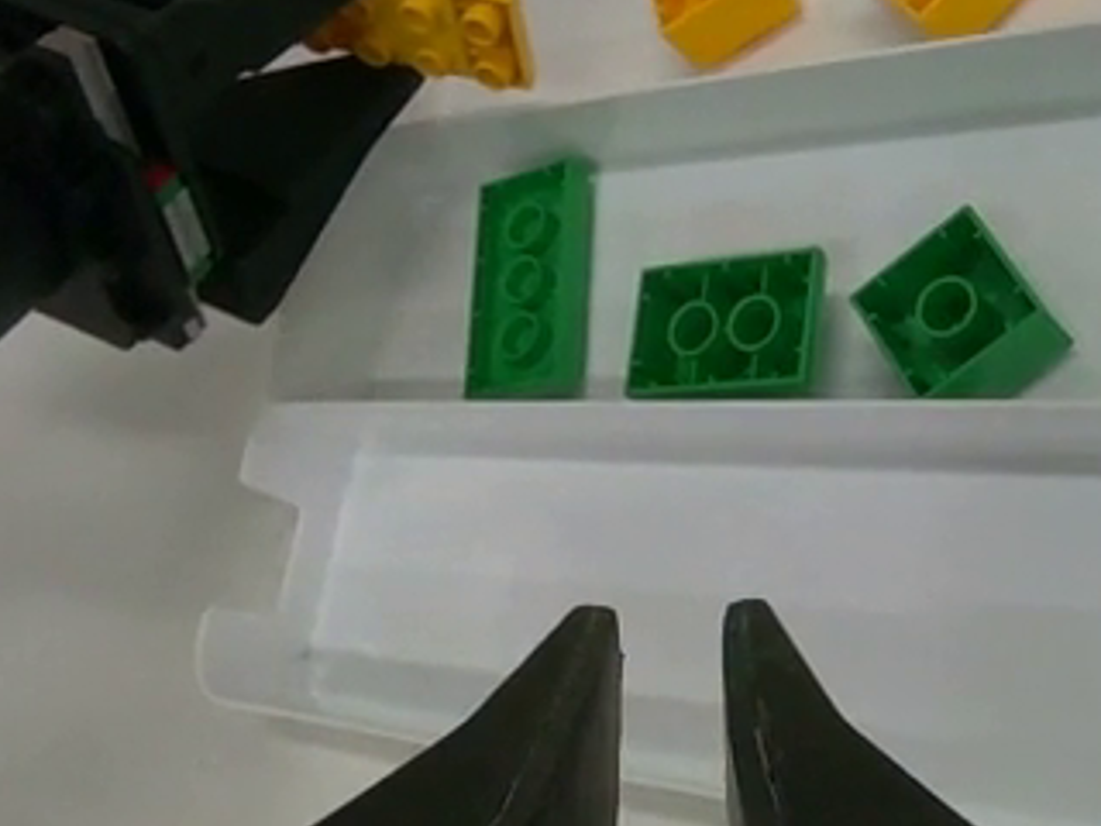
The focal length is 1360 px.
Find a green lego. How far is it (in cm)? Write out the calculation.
Location: (954, 311)
Opposite edges: (900, 369), (1021, 278)
Apparent span = sqrt((1021 - 900)^2 + (369 - 278)^2) = 151 px
Actual span ≈ 3.1 cm
Distance from the camera = focal length * actual span / apparent span = 1360 * 3.1 / 151 = 27.9 cm
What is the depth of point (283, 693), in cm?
36.0
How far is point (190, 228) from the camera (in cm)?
28.9
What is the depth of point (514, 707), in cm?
11.1
